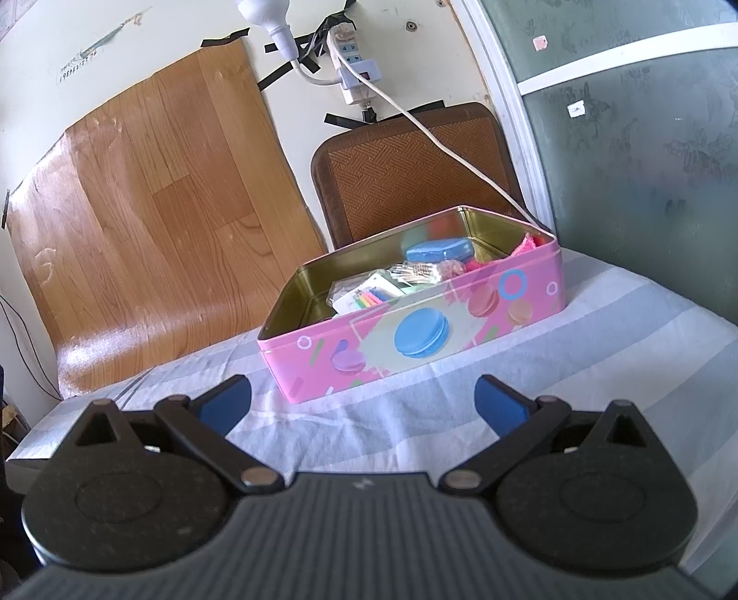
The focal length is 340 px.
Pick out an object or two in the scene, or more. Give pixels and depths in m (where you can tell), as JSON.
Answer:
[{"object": "white cable", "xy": [456, 157]}, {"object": "brown cushion", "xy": [406, 170], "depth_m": 0.547}]

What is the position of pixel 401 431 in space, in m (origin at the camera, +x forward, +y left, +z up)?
(0.216, -0.023, -0.087)

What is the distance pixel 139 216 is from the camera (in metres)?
0.54

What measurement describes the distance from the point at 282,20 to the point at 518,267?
1.629 ft

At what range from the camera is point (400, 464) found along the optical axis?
0.620 feet

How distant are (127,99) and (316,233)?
1.594 feet

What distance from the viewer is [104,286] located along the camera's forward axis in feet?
1.86

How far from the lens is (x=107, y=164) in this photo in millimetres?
490

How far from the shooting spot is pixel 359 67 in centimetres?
47.2

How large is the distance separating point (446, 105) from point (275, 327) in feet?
1.59

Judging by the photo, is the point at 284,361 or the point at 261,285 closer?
the point at 284,361

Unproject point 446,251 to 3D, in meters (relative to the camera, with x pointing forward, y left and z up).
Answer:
(0.409, -0.096, 0.060)

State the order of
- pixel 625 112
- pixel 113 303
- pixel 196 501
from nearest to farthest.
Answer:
pixel 196 501, pixel 625 112, pixel 113 303

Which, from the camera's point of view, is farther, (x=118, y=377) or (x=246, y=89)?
(x=118, y=377)

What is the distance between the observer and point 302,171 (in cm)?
56.4

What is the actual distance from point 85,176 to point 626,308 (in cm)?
87.5

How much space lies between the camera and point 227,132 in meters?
0.52

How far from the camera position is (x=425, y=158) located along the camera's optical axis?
542 mm
